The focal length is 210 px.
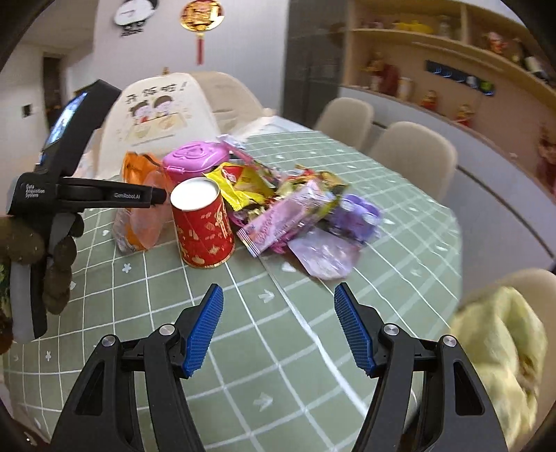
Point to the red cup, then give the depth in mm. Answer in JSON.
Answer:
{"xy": [203, 229], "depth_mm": 202}

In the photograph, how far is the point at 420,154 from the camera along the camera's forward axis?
2.287ft

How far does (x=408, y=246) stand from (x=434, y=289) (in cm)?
8.3

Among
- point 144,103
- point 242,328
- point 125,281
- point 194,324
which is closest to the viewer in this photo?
point 194,324

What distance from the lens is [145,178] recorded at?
0.717 ft

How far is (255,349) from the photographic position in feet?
0.572

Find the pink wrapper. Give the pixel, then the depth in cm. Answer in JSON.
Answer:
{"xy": [285, 223], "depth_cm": 24.0}

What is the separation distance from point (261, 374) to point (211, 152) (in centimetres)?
26.3

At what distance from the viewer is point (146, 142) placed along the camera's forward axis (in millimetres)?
430

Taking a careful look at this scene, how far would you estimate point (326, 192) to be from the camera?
9.68 inches

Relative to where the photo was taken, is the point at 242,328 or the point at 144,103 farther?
the point at 144,103

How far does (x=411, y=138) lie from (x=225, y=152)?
83.3cm

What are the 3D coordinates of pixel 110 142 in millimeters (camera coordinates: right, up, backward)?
(-439, 239, -396)

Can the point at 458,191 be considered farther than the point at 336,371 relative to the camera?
Yes

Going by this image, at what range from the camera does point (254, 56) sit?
1.528 metres

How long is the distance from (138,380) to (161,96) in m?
0.602

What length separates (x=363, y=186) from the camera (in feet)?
1.356

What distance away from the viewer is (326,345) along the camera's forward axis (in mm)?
180

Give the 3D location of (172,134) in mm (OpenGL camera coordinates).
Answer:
(-264, 249, -447)
